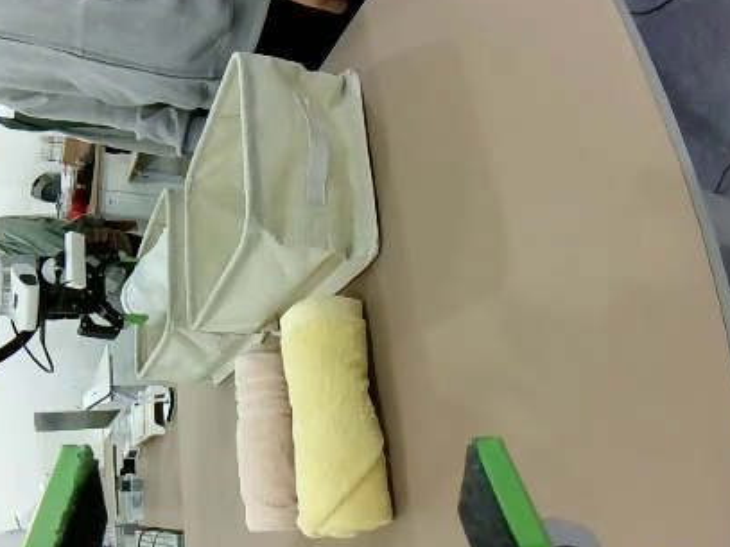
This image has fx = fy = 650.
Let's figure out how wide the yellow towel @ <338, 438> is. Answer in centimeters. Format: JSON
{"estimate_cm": 7.5}
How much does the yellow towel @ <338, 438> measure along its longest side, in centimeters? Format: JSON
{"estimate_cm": 20.9}
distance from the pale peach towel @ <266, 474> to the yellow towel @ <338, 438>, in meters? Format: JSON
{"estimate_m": 0.174}
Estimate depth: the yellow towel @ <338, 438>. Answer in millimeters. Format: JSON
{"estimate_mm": 539}
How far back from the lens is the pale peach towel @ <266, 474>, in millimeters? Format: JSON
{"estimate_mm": 681}
